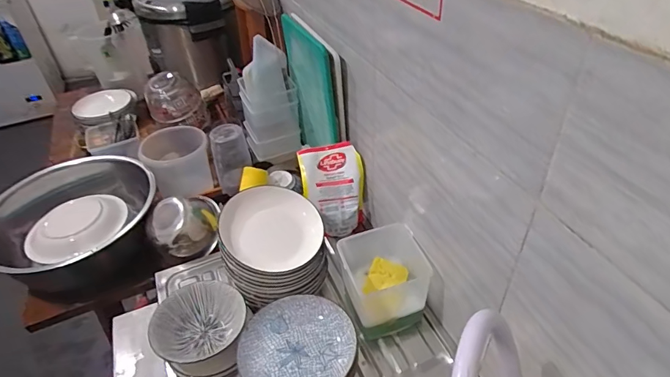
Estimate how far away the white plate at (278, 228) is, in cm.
81.3
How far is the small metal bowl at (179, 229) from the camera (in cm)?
96.7
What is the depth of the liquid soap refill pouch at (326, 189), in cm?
95.9
